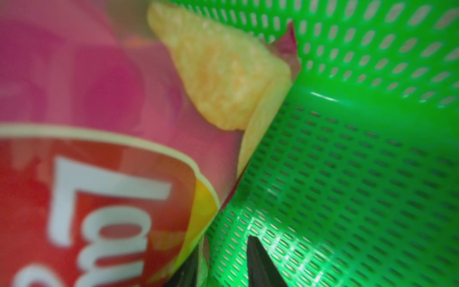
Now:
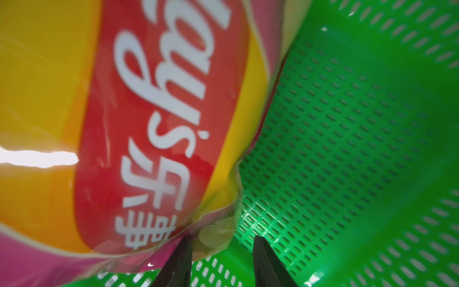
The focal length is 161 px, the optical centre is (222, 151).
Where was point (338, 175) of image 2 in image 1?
[395, 266]
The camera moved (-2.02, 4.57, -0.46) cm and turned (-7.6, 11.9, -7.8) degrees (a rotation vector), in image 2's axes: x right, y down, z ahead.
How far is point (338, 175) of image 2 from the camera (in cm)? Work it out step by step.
In image 1: (395, 266)
Lens distortion: small, but non-square pixels can throw off triangulation
Depth ≈ 13.2 cm
